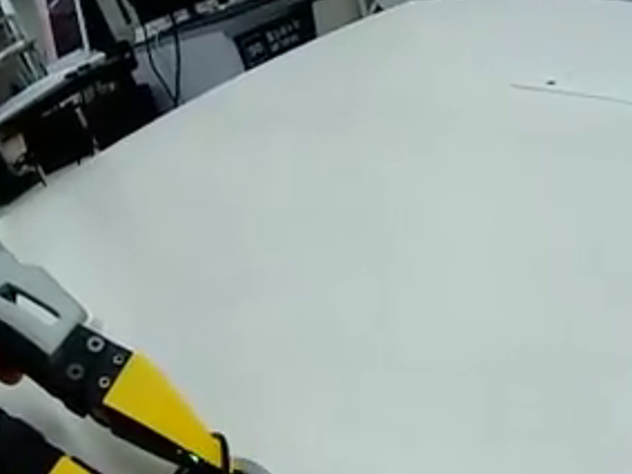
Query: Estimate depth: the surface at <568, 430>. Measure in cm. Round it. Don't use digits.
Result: Fourteen centimetres
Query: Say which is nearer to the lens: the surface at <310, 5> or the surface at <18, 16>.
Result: The surface at <310, 5>
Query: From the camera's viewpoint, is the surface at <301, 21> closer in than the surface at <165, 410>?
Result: Nope
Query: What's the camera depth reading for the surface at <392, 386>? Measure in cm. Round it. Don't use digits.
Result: Seventeen centimetres
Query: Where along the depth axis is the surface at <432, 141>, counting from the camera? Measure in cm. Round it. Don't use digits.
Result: Thirty-five centimetres
